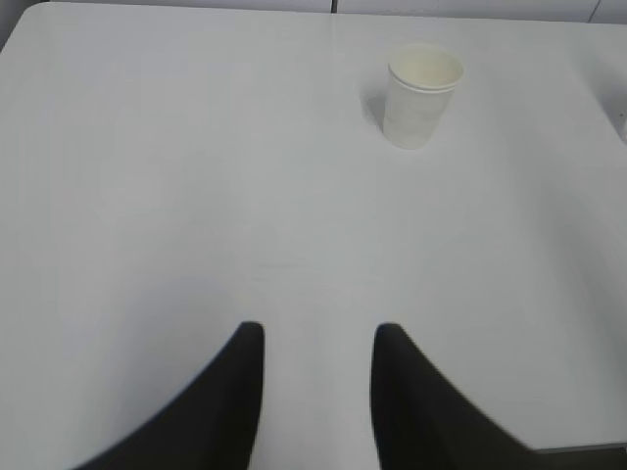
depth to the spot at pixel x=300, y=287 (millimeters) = 399
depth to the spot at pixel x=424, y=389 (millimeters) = 88
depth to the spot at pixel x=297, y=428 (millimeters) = 330
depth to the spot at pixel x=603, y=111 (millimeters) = 578
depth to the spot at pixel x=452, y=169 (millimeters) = 498
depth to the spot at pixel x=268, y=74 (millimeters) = 576
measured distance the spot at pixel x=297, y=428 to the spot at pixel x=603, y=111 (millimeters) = 511
